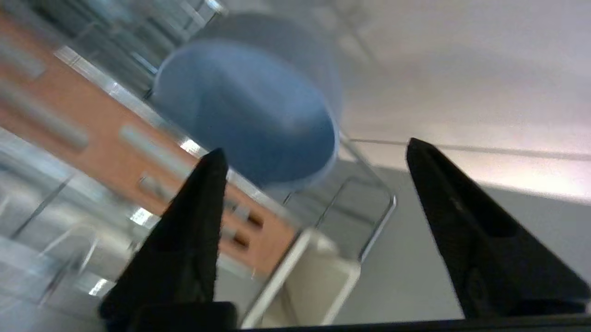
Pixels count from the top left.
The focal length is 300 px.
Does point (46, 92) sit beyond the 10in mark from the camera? no
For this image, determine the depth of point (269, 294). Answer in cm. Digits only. 24.1
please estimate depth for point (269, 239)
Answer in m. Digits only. 0.241
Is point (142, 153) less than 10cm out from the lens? no
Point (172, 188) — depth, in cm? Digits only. 18.5
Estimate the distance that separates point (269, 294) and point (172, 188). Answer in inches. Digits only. 4.7
